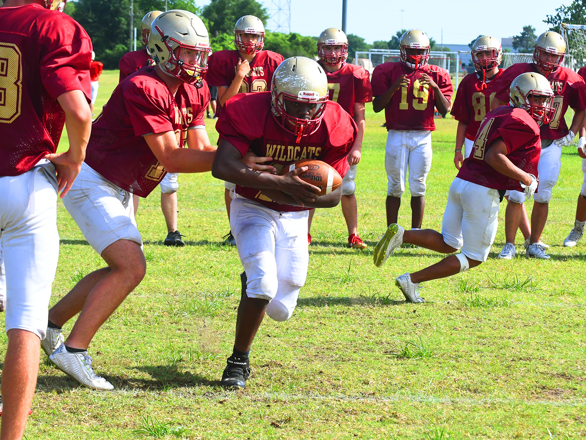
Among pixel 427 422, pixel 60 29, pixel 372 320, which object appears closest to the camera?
pixel 60 29

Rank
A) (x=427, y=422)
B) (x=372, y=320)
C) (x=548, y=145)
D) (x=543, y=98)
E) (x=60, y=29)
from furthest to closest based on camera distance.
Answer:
(x=548, y=145)
(x=543, y=98)
(x=372, y=320)
(x=427, y=422)
(x=60, y=29)

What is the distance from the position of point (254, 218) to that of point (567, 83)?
812cm

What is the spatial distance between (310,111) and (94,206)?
138 cm

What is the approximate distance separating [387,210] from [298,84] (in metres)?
8.76

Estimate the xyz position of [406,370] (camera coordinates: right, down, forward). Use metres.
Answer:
(0.71, 0.94, 8.37)

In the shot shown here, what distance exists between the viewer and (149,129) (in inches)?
295

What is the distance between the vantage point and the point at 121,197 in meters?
8.22

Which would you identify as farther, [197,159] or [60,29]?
[197,159]

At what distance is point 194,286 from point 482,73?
6019 mm

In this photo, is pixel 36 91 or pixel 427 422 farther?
pixel 427 422

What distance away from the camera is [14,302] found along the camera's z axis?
224 inches

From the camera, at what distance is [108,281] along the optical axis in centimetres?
762

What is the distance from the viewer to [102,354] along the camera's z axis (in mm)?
8748

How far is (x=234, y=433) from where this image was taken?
6.72 m

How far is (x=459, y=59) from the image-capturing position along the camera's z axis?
72.6 meters

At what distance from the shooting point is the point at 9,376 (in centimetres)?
558

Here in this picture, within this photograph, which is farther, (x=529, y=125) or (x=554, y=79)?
(x=554, y=79)

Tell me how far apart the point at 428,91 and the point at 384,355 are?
24.9ft

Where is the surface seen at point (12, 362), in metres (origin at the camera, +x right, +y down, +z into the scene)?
(-1.17, 0.59, 5.60)

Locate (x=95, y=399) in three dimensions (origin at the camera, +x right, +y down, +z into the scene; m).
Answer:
(-1.10, 1.00, 7.45)

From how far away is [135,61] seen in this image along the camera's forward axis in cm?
1450

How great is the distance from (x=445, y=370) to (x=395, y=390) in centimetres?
67
